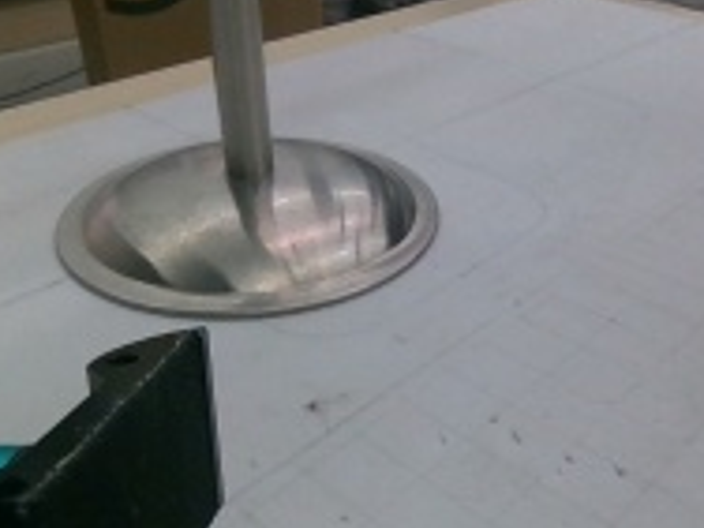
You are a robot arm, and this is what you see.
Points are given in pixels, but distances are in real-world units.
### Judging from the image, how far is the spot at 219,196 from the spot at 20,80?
About 234.6 centimeters.

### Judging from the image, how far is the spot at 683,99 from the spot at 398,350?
About 34.0 centimeters.

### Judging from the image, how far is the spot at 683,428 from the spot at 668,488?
About 2.8 centimeters.

